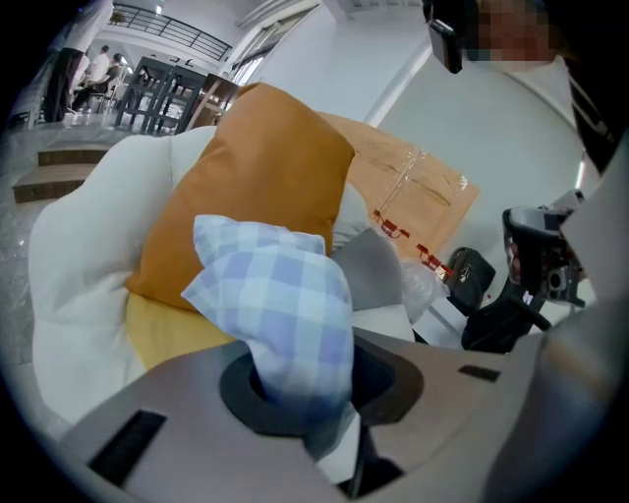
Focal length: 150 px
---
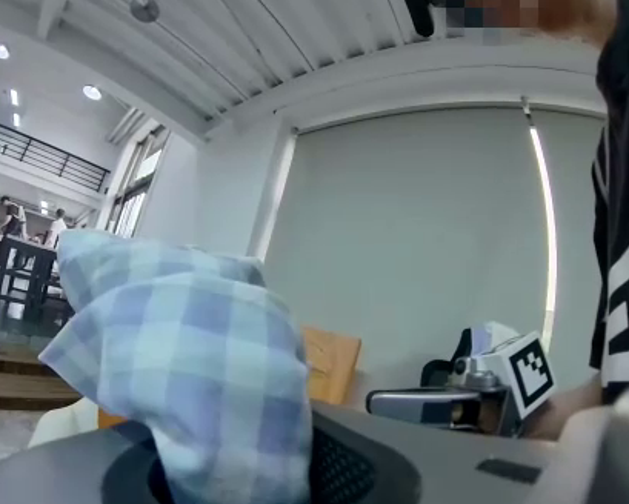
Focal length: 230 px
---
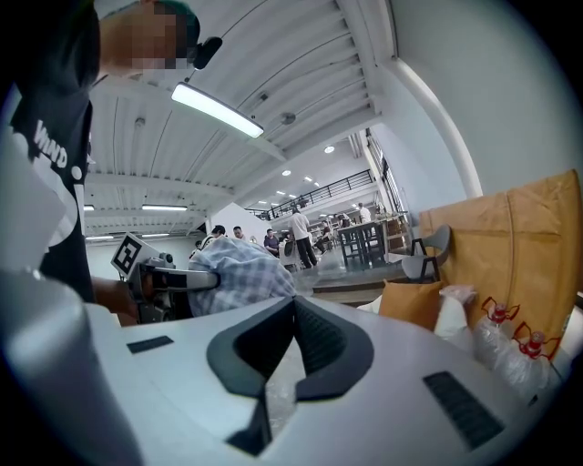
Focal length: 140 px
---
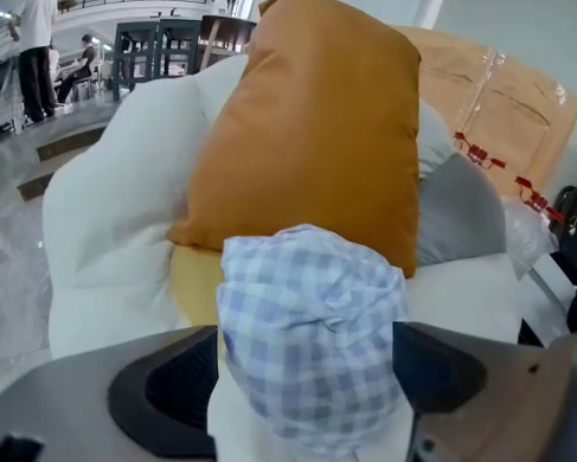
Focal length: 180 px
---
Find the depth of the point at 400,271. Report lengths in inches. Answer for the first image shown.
Looks like 16.6 in.

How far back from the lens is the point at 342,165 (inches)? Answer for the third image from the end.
Depth: 67.4 in.

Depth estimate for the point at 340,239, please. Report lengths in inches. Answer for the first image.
Maybe 17.6 in.

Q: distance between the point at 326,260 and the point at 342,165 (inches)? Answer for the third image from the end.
28.6 in or so.

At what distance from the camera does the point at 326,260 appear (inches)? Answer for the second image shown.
59.5 in from the camera.

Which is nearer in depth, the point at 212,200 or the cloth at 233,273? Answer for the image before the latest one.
The cloth at 233,273.

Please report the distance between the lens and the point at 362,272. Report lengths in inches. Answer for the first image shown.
I'd estimate 16.3 in.

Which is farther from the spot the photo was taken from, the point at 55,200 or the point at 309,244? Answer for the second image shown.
The point at 55,200 sits farther back.

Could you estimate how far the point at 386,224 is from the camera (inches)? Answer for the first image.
Close to 25.0 in.

